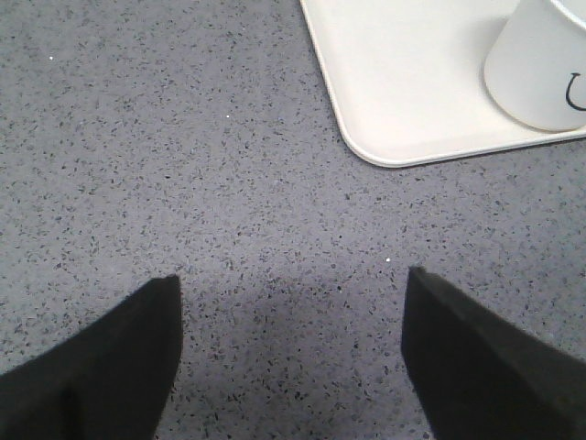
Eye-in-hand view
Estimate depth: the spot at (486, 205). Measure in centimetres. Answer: Approximately 29.1 cm.
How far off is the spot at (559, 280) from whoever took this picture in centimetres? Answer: 27.2 cm, roughly.
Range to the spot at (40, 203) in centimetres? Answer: Close to 26.9 cm.
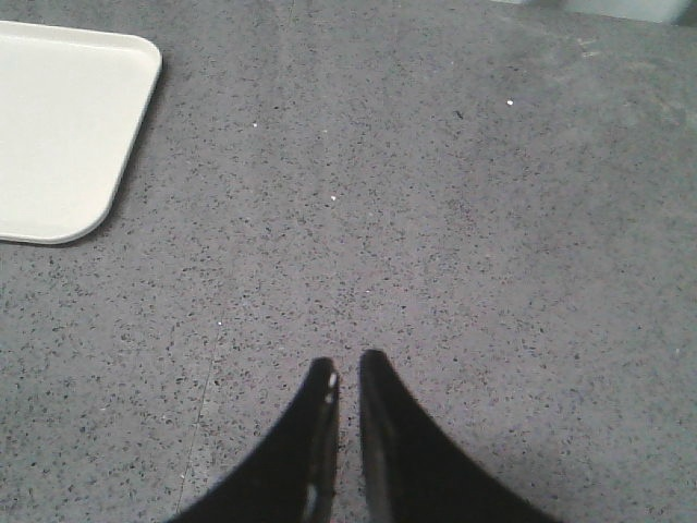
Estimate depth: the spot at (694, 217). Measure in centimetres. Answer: Approximately 44.1 cm.
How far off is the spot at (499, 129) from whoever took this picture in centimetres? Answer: 47.6 cm, roughly.
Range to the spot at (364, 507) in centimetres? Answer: Close to 29.5 cm.
